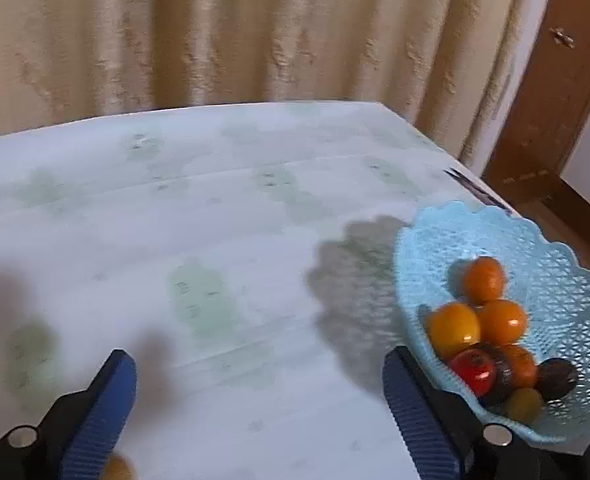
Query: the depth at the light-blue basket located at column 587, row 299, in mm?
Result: It's about 285mm away.
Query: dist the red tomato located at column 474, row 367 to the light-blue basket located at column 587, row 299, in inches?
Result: It's about 6.9in.
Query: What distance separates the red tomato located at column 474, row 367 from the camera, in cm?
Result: I'd estimate 20.5cm.
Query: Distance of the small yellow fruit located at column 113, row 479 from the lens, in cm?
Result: The camera is 15.5cm from the small yellow fruit located at column 113, row 479.
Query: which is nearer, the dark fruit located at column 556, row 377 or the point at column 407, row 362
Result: The point at column 407, row 362 is nearer the lens.
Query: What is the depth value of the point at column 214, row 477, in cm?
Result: Roughly 18.5cm from the viewpoint.
